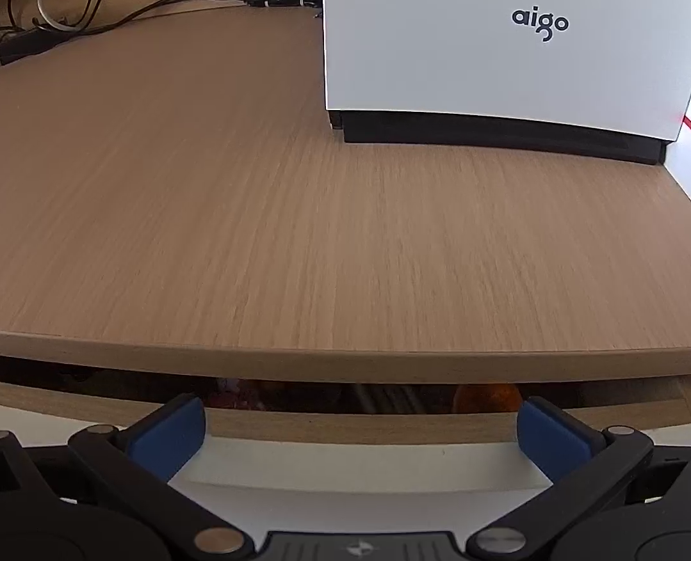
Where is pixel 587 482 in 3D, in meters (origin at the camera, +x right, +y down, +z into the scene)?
(0.041, 0.034, 0.069)

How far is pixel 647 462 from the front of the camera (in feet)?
0.251

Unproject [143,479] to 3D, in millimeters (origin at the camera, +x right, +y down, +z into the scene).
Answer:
(-34, 33, 72)

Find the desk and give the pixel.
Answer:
(290, 213)

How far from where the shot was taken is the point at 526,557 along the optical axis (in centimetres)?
5.4

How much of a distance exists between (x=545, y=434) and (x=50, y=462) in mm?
112

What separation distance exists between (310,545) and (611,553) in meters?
0.040

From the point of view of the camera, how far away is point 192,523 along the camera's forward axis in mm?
62

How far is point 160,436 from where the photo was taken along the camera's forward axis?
105mm

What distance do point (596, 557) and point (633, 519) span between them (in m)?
0.011

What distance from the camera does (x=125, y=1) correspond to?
584 millimetres

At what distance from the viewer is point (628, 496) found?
7.5 cm

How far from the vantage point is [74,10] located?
0.576 meters

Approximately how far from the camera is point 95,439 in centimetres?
8.4
